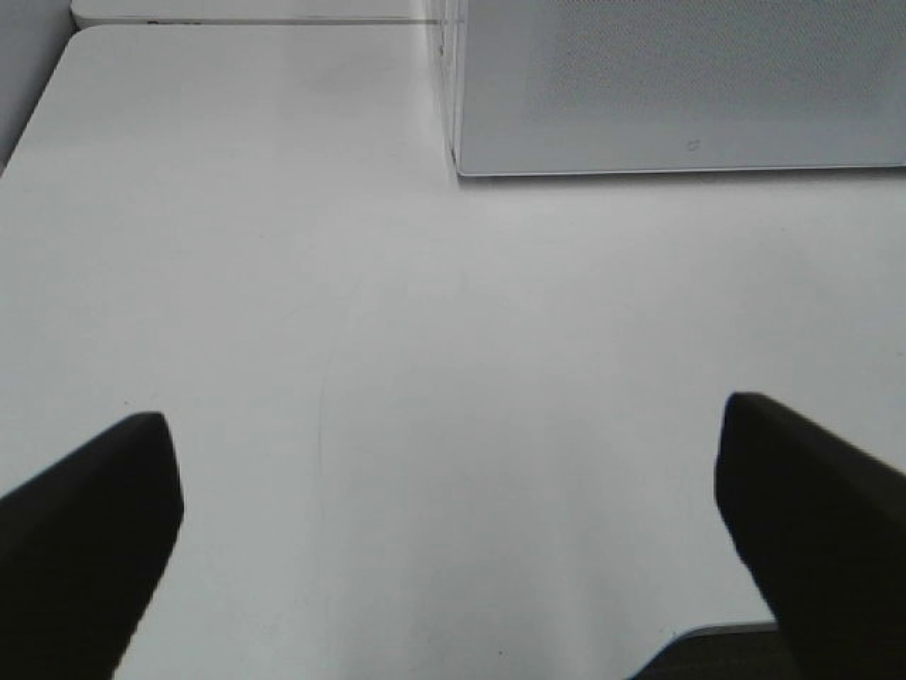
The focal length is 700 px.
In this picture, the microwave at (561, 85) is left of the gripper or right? right
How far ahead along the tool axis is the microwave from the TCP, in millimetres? 388
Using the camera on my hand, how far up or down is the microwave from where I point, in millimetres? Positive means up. +46
